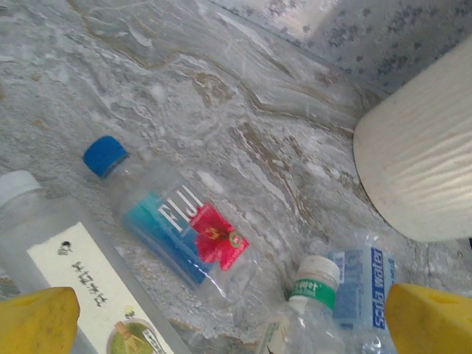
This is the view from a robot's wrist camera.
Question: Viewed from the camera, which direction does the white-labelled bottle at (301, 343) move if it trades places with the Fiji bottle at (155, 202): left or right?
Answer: left

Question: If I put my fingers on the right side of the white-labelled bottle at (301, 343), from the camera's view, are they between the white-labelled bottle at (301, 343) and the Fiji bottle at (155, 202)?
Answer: no

